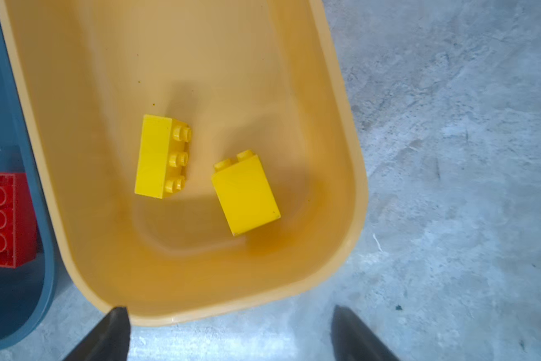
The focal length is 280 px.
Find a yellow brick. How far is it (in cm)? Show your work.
Location: (241, 185)
Endpoints: (232, 162), (257, 227)
Span in pixels = sqrt((257 - 232)^2 + (227 - 162)^2) = 70 px
Real span ≈ 4.0 cm
Distance = focal length * real span / span in pixels = 280 * 4.0 / 70 = 16.0 cm
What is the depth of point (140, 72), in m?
0.209
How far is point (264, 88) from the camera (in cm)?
19.8
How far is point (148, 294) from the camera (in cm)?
16.4
